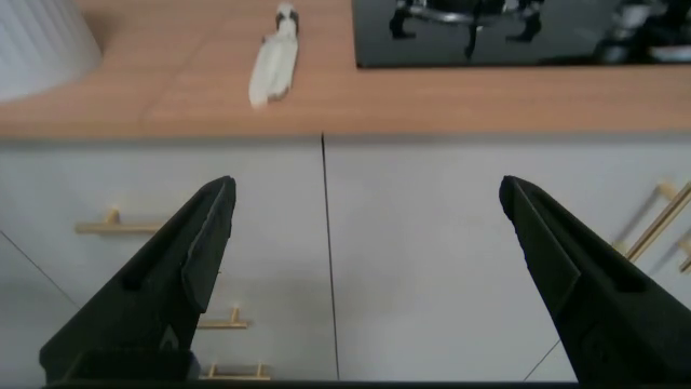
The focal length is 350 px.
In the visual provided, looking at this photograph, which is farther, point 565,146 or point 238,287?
point 238,287

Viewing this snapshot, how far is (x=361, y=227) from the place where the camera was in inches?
16.68

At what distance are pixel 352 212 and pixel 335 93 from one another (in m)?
0.14

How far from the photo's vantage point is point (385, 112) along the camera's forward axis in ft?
1.00

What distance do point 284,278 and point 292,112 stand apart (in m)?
0.28

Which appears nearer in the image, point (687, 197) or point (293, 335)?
point (687, 197)

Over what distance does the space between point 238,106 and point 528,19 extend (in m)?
0.41

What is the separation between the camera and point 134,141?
31.9 cm

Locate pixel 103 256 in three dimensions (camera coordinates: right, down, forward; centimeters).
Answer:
(-32.1, 8.4, 46.3)

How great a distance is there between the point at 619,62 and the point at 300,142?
0.35m

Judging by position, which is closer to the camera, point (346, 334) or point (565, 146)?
point (565, 146)

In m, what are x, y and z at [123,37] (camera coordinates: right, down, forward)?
(-0.284, -0.200, 0.446)

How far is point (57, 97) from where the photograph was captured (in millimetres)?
327

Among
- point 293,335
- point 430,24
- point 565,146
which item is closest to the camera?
point 565,146

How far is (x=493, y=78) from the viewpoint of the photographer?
35.3 centimetres

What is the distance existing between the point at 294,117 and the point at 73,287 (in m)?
0.48

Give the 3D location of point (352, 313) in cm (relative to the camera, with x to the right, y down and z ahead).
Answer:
(1.3, 20.5, 59.8)

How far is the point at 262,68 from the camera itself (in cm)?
34.0

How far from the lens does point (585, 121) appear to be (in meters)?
0.30

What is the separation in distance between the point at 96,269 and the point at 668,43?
78.3 centimetres

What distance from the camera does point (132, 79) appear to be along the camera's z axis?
352 millimetres

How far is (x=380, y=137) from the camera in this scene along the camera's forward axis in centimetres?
31.6

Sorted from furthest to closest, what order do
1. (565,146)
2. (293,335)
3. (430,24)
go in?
1. (293,335)
2. (430,24)
3. (565,146)
